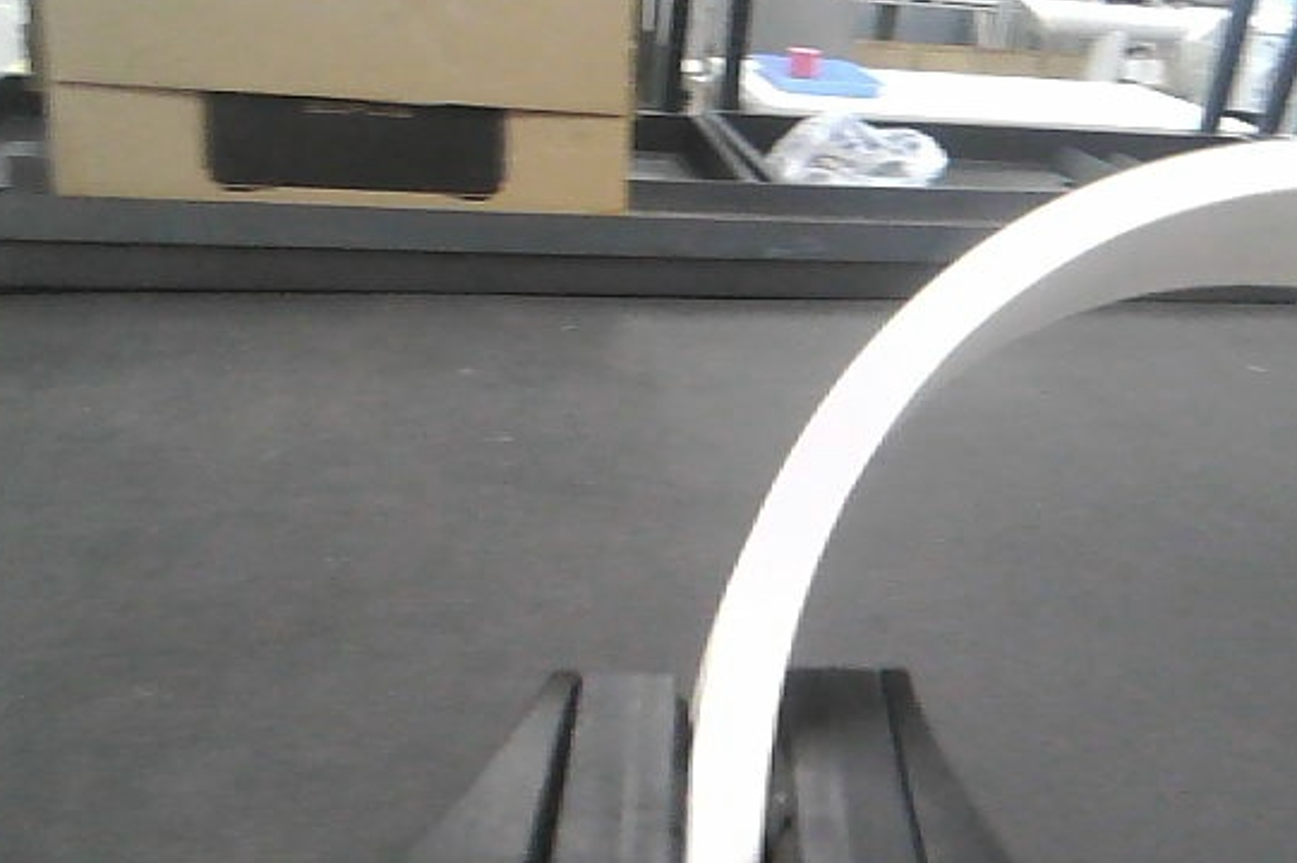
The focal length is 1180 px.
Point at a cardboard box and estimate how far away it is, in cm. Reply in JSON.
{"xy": [231, 58], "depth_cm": 95.1}
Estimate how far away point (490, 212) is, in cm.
101.5
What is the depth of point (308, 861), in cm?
47.0
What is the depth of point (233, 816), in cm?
48.8
